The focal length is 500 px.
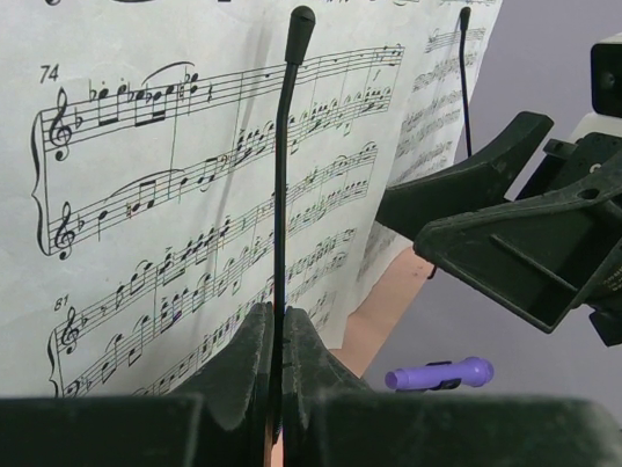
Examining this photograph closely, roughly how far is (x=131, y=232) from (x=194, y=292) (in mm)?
41

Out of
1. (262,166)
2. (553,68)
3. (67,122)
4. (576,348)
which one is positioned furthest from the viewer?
(576,348)

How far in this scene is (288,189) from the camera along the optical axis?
17.3 cm

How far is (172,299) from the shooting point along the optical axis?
0.131 metres

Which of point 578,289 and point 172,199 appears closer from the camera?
point 172,199

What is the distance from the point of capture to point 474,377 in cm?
80.1

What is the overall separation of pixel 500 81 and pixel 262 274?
73.1 cm

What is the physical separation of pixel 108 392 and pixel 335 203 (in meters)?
0.132

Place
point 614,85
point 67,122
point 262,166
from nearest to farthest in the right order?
point 67,122, point 262,166, point 614,85

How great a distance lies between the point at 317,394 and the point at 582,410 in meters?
0.049

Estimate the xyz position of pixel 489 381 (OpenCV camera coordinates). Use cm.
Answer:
(28.9, 24.2, 82.1)

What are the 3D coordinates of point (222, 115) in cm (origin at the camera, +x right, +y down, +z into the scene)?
(-2.1, -2.8, 11.9)

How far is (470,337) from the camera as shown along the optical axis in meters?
0.903

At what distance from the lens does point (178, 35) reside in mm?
95

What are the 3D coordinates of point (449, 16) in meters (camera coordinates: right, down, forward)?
(0.075, -0.118, 0.280)

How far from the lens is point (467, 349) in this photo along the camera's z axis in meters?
0.910

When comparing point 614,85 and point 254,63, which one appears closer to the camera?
point 254,63

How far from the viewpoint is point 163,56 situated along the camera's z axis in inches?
3.68

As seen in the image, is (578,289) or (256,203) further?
(578,289)

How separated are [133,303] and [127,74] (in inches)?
2.11

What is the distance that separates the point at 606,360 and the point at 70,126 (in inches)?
34.99

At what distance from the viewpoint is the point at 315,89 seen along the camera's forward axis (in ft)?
0.538

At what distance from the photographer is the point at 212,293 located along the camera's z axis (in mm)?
151
